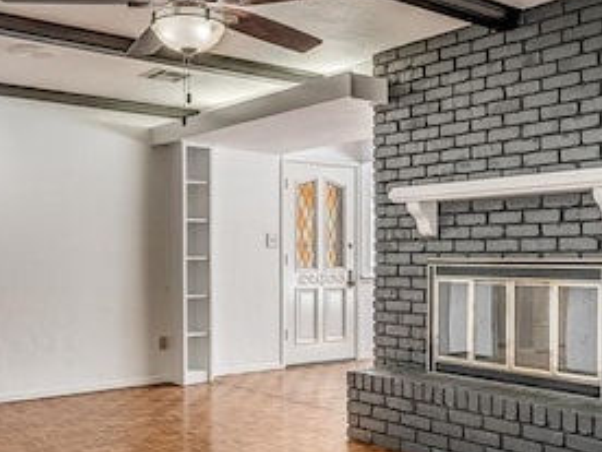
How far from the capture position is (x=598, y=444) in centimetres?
348

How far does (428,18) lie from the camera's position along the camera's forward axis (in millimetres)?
4369

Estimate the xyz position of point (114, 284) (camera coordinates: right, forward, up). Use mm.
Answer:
(-1663, 6618, -528)

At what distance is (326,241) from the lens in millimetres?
8103

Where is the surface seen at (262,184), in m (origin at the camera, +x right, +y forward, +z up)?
(-0.39, 7.50, 0.40)

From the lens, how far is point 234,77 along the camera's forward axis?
18.7ft

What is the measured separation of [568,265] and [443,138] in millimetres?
1121

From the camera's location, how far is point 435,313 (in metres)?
4.66

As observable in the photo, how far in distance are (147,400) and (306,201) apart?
287 centimetres

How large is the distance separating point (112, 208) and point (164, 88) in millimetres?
1242

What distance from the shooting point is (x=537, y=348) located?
416cm

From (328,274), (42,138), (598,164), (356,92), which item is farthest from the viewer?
(328,274)

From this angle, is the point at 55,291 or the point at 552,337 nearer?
the point at 552,337

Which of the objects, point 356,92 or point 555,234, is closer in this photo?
point 555,234

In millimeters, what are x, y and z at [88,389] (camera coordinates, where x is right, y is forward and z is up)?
(-1841, 6388, -1416)

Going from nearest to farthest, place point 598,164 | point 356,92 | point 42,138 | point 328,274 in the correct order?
1. point 598,164
2. point 356,92
3. point 42,138
4. point 328,274

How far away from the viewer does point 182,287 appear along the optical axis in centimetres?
662

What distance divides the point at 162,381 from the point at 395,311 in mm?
2822

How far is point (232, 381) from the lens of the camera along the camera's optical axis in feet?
22.4

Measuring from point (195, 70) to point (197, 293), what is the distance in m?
2.19

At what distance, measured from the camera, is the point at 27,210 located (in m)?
6.12

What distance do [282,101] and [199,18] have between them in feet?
7.67

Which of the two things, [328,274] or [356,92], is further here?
[328,274]
